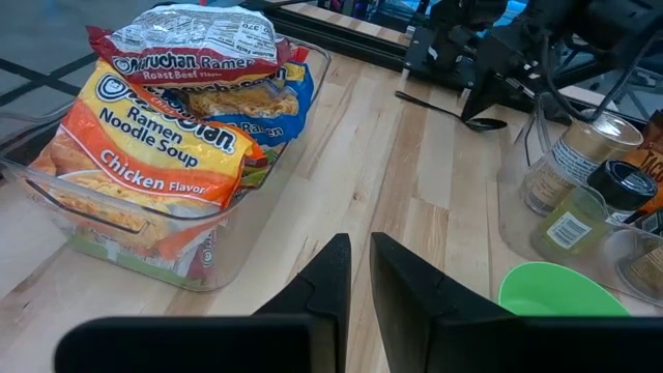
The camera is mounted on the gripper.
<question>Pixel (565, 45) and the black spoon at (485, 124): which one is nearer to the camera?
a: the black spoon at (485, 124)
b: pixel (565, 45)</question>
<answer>b</answer>
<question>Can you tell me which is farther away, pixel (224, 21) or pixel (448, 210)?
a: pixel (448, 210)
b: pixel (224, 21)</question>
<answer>a</answer>
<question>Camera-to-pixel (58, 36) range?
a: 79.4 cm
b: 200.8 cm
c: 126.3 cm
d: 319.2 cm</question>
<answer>b</answer>
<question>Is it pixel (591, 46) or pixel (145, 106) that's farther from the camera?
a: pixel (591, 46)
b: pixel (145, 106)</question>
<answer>a</answer>
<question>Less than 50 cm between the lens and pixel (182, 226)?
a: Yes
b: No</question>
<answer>a</answer>
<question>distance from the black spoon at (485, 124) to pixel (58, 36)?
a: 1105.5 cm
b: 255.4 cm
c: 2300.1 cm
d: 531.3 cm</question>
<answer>b</answer>
